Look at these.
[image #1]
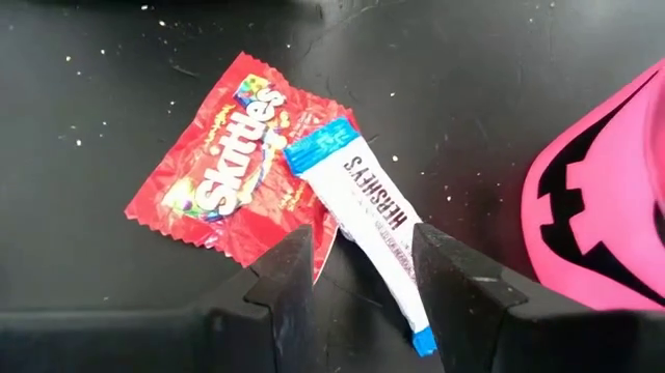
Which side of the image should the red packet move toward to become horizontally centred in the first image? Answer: right
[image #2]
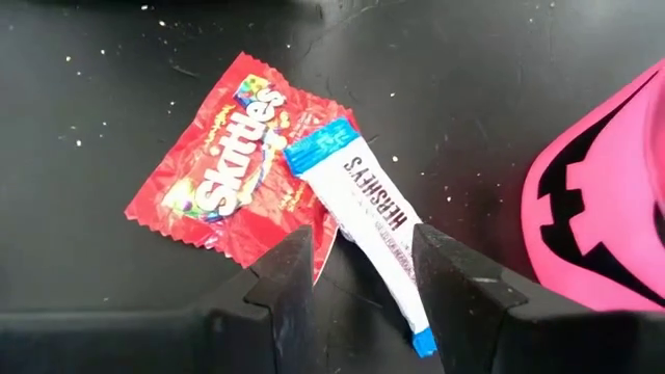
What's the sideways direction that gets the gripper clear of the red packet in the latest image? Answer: right
